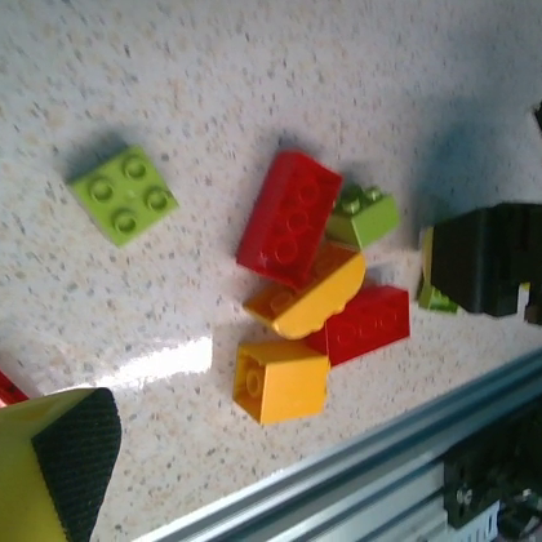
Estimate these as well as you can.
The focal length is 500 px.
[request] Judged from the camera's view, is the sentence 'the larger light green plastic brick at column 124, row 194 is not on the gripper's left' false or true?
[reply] false
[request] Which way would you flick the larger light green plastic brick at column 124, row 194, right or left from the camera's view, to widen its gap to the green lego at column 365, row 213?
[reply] left
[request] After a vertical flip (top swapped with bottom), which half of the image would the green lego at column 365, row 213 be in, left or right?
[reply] right
